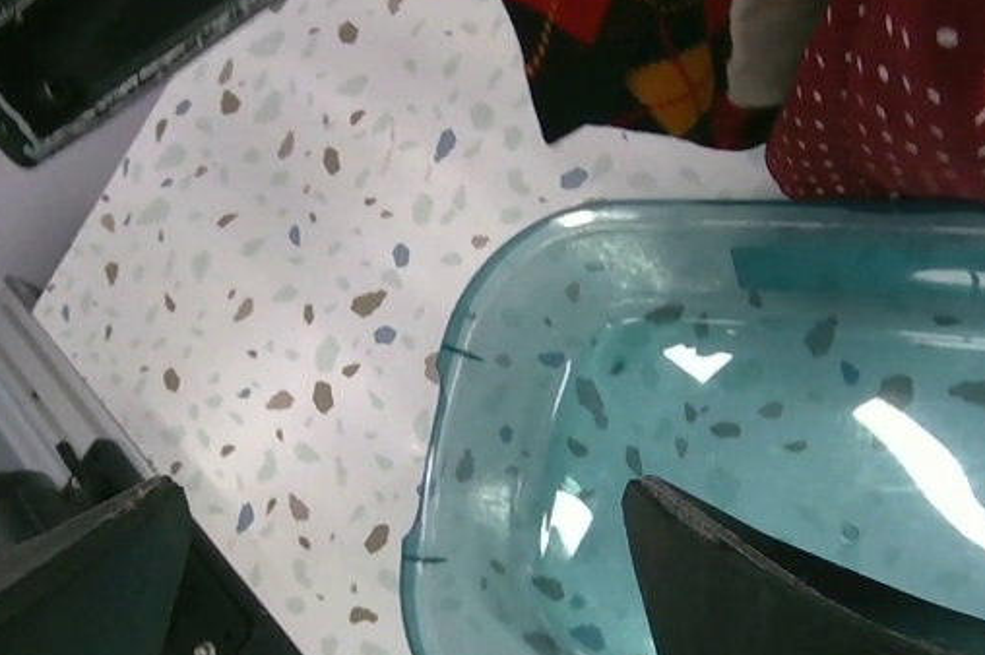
> How far ahead along the tool axis is the blue tray @ 795,361 from the TCP?
Depth-wise, along the approach, the blue tray @ 795,361 lies in front of the fingers by 0.17 m.
> How far must the arm move sideways so the gripper is aligned with the blue tray @ 795,361?
The TCP must translate sideways to align with the blue tray @ 795,361, by 0.19 m right.
